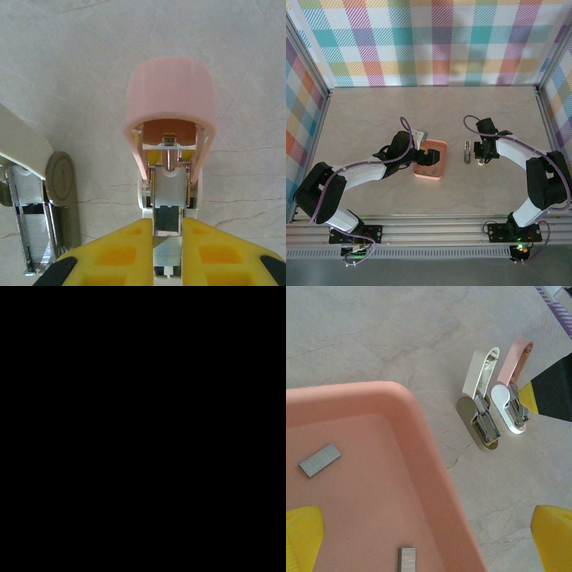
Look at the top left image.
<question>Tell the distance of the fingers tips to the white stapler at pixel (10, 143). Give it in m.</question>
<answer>approx. 0.065 meters</answer>
